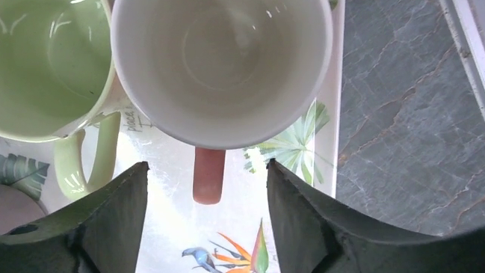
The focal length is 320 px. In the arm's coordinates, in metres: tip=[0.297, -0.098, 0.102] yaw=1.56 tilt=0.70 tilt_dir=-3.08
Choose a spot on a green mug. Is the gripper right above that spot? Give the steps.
Green mug: pixel (17, 13)
Going straight down, the gripper lands at: (207, 168)
Gap right in the picture ≈ -0.110 m
Gap up in the picture ≈ 0.076 m
Picture right, in the arm's axes = (cos(yaw), sin(yaw)) = (cos(1.56), sin(1.56)) = (0.011, 1.000)
Picture up, in the arm's axes = (-sin(yaw), cos(yaw)) = (-1.000, 0.011)
Move = gap right × picture right + gap up × picture up = -0.110 × (0.011, 1.000) + 0.076 × (-1.000, 0.011) = (-0.077, -0.109) m
New position = tip + move = (0.297, -0.098) + (-0.077, -0.109) = (0.220, -0.207) m
Distance to move = √((-0.077)² + (-0.109)²) = 0.133 m
Lined up (within 0.02 m)? 0.133 ≥ 0.02, so no
